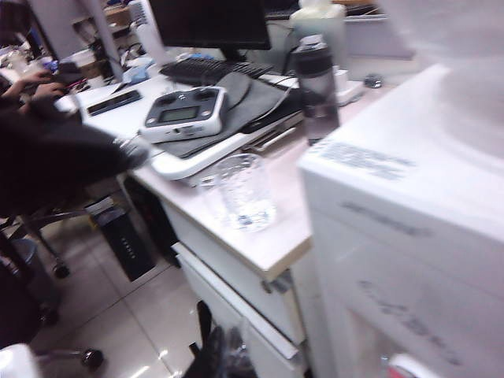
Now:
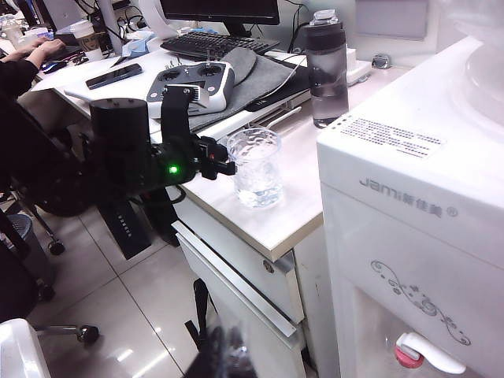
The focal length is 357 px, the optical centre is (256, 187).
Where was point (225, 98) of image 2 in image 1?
[219, 122]
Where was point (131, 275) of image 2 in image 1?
[136, 297]
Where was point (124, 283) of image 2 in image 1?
[128, 305]
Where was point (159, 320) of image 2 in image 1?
[163, 342]
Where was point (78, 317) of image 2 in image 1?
[82, 341]
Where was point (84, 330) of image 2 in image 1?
[88, 354]
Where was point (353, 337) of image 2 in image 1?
[350, 357]
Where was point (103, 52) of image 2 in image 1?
[105, 79]
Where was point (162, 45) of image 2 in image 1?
[161, 71]
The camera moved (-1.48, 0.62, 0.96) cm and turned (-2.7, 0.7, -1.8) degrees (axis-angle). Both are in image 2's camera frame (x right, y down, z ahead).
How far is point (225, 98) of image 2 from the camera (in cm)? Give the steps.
Same point in image 1: (219, 122)
Lens distortion: small
With the camera's turn undone = (219, 122) rotated by (2.7, -0.7, 1.8) degrees = (217, 103)
Shift in x = 217 - 225 = -8 px, too small to triangulate
Estimated depth ≈ 69.8 cm
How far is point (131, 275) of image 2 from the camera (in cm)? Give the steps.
Same point in image 1: (136, 297)
Lens distortion: small
With the camera's turn undone = (136, 297) rotated by (2.7, -0.7, 1.8) degrees = (130, 275)
Shift in x = 130 - 131 = -1 px, too small to triangulate
Estimated depth ≈ 155.4 cm
